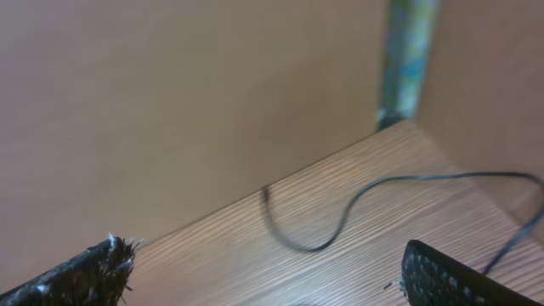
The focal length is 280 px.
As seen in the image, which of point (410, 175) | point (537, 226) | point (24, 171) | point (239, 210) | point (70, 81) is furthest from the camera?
point (239, 210)

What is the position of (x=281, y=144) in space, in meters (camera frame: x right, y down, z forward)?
(0.020, -0.011, 0.463)

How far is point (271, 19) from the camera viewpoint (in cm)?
29.9

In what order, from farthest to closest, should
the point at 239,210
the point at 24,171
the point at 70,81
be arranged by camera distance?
the point at 239,210, the point at 24,171, the point at 70,81

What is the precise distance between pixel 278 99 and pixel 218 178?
17.3 centimetres

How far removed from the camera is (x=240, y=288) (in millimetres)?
443

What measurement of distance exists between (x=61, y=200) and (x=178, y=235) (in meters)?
0.210

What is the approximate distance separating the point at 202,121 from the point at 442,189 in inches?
15.29

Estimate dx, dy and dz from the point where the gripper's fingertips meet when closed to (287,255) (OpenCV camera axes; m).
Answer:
(0.030, 0.135, 0.357)

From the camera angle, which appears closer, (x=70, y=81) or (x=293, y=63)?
(x=70, y=81)

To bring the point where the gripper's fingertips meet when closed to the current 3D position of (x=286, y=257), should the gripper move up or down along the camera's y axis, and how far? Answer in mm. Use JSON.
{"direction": "down", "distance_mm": 138}

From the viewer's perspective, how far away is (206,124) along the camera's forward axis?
37.4 centimetres

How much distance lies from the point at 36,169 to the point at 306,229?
387 millimetres

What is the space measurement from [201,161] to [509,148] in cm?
41.0

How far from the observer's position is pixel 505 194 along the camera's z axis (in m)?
0.382

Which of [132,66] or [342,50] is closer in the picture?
[132,66]

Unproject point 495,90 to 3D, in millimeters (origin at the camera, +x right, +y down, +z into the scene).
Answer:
(263, -71, 317)

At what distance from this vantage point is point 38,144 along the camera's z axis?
12.12 inches

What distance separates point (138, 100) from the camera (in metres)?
0.314

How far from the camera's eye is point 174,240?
524 mm

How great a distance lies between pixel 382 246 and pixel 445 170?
17.0cm

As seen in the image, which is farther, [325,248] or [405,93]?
[405,93]

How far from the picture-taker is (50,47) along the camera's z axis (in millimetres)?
244

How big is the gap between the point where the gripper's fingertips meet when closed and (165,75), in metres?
0.265

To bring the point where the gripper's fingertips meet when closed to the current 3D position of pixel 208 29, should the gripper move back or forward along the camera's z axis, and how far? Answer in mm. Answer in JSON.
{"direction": "forward", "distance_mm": 188}

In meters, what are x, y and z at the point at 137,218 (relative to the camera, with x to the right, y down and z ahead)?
(-0.226, 0.115, 0.468)

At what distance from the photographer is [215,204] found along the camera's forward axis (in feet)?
1.705
